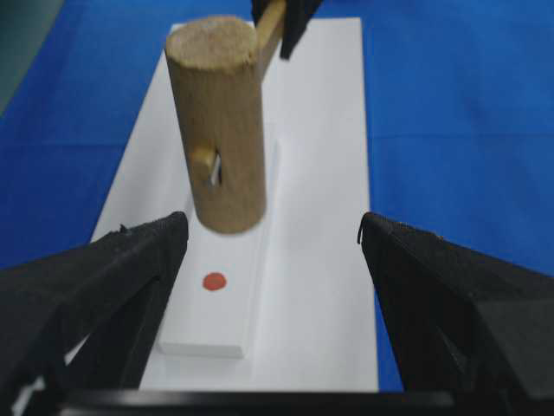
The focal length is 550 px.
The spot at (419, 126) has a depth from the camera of 20.1 inches.
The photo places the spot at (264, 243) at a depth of 16.7 inches.
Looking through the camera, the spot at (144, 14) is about 27.4 inches away.
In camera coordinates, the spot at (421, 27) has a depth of 24.5 inches.
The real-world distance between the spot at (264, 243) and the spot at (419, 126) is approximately 7.7 inches.
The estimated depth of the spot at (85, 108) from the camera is 22.5 inches.
